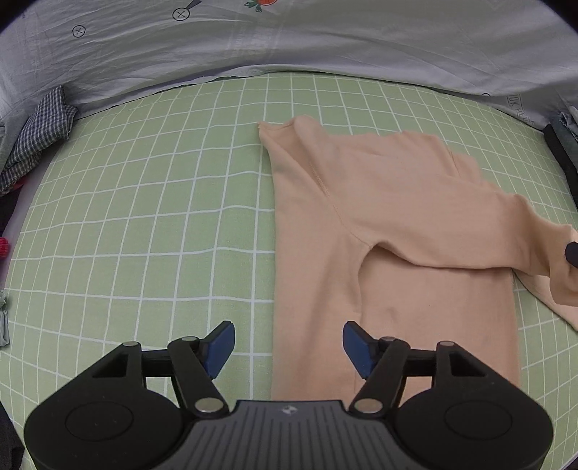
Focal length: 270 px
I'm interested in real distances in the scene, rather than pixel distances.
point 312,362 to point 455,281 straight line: 0.164 meters
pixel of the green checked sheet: 145,217
